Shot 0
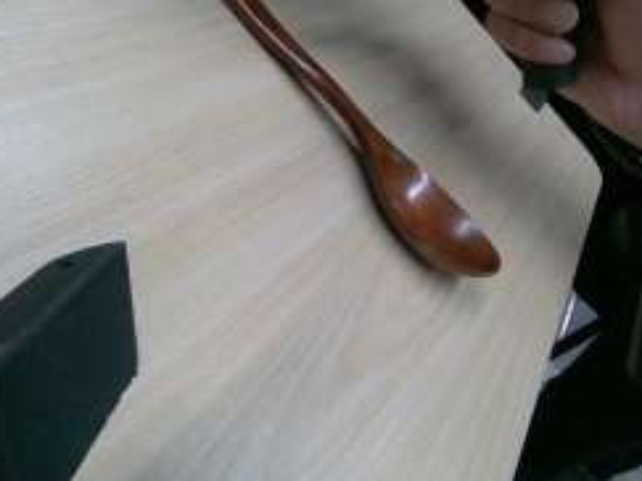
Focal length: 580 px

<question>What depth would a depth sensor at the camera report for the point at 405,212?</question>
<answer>21.9 cm</answer>
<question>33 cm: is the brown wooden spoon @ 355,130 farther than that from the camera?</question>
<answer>No</answer>
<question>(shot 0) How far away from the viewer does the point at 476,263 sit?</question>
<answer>22.2 cm</answer>
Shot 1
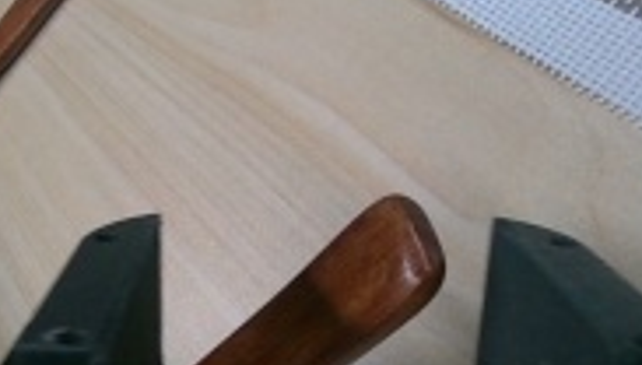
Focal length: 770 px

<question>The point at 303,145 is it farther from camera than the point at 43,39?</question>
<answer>No</answer>
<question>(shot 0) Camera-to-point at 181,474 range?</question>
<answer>12.9 cm</answer>
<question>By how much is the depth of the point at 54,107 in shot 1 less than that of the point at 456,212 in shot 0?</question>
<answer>3.2 cm</answer>
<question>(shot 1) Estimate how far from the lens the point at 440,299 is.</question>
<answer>13.3 cm</answer>
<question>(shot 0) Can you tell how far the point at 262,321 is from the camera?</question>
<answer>16.5 cm</answer>
